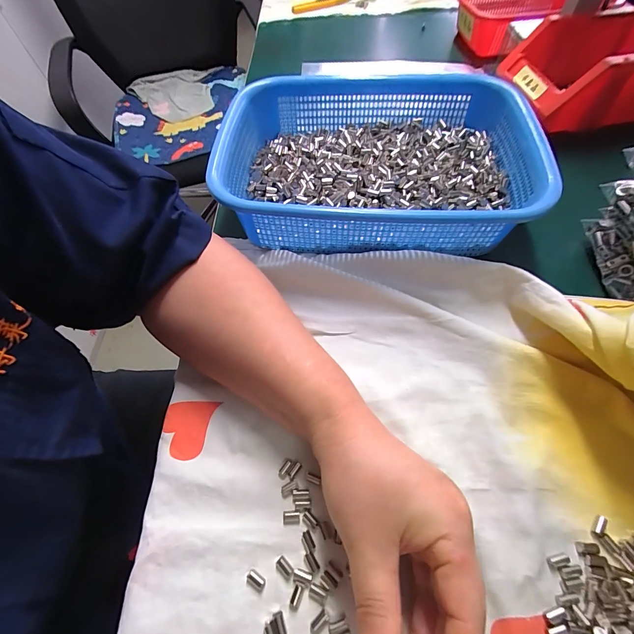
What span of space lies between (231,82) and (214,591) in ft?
4.333

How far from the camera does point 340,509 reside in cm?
17.1

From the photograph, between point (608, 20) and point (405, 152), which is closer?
point (405, 152)

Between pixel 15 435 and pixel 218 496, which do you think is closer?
pixel 15 435

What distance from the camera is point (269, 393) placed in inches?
8.45

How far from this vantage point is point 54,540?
188mm

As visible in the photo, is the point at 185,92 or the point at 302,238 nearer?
the point at 302,238

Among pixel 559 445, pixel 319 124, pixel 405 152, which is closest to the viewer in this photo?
pixel 559 445

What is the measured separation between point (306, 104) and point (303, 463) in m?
0.365

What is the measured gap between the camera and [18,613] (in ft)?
0.559

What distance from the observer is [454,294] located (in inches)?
10.95

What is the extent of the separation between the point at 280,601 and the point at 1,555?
0.146m

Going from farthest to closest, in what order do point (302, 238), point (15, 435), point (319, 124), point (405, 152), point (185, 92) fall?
1. point (185, 92)
2. point (319, 124)
3. point (405, 152)
4. point (302, 238)
5. point (15, 435)

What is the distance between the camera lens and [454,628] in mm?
141

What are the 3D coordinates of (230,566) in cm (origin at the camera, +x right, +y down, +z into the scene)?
(-5.4, 15.5, 20.5)

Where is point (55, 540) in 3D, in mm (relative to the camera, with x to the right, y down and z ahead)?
(-149, 127, 189)

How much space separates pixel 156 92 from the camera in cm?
109.2

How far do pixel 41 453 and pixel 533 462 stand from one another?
295mm

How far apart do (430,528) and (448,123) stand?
40.2 centimetres

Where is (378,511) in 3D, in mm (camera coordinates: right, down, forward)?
(30, 95, 162)

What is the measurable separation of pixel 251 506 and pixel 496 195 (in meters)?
0.337

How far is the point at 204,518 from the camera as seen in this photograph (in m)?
0.218

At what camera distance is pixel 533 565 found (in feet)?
0.644
